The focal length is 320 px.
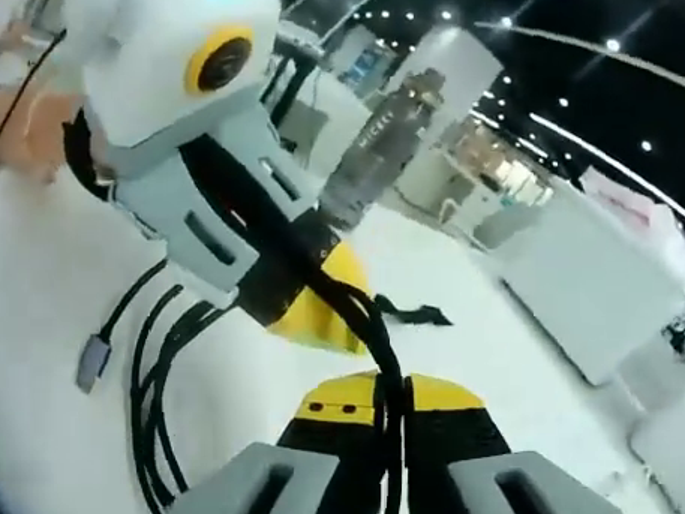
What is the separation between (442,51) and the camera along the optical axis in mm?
3994

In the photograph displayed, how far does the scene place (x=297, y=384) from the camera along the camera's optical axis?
0.211 meters

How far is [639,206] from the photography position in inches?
15.99

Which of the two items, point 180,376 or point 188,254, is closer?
point 188,254

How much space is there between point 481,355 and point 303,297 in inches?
12.68

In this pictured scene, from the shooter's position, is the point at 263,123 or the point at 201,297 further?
the point at 263,123

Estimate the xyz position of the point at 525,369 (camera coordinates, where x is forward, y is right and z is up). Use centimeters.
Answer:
(38.9, 25.8, -17.5)

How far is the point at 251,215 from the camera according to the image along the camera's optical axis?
5.44 inches

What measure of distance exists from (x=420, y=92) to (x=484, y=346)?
0.345 metres

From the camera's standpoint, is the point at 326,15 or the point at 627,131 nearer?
the point at 326,15

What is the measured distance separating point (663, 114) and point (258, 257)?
4166 mm

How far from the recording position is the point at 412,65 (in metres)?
4.211

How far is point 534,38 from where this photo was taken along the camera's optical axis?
2.875m

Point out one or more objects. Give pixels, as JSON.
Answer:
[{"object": "dull metal plug", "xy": [92, 361]}, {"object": "dark ceiling", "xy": [660, 26]}]

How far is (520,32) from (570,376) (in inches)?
175.18

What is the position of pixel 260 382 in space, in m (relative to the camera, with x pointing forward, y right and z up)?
(0.195, -0.057, -0.084)

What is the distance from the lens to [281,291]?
0.427 ft

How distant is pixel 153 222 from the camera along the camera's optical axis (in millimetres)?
108
